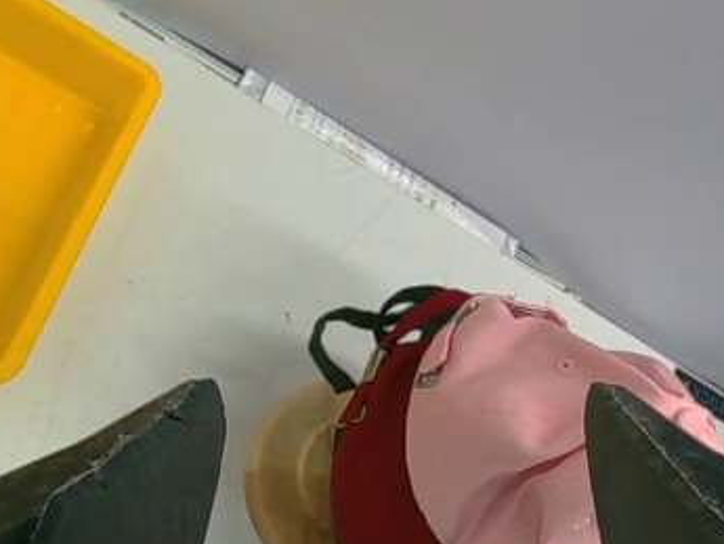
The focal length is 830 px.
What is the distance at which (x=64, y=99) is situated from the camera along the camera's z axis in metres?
0.610

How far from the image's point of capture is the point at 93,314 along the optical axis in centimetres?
57.8

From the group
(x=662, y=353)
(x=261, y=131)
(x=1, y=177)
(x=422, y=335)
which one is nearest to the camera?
(x=422, y=335)

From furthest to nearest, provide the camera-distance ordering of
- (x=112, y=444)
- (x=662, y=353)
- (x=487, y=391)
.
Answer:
(x=662, y=353), (x=487, y=391), (x=112, y=444)

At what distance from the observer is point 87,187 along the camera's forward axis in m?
0.551

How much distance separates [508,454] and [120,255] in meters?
0.355

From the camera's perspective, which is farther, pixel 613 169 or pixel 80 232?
pixel 613 169

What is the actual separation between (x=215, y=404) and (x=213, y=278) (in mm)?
494

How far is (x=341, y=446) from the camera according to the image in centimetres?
46.6

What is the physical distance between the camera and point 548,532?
321mm

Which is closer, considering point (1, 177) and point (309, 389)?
point (1, 177)

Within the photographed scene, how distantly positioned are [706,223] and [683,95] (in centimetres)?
16.8

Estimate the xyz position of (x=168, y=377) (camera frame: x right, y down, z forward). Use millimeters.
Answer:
(-135, 75, 593)

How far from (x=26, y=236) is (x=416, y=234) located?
34.0 centimetres

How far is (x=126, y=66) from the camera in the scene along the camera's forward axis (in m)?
0.582

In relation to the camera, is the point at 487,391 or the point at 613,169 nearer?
the point at 487,391

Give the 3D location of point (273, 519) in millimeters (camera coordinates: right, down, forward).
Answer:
(-62, 176, 585)

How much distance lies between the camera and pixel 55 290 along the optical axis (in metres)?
0.509

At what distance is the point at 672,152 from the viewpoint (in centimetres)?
68.3

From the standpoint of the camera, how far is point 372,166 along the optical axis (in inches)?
30.43

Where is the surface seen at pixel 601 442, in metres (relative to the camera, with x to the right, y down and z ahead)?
(0.039, 0.028, 0.132)

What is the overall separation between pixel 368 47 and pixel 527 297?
0.988 ft

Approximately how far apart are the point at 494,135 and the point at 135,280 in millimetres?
331
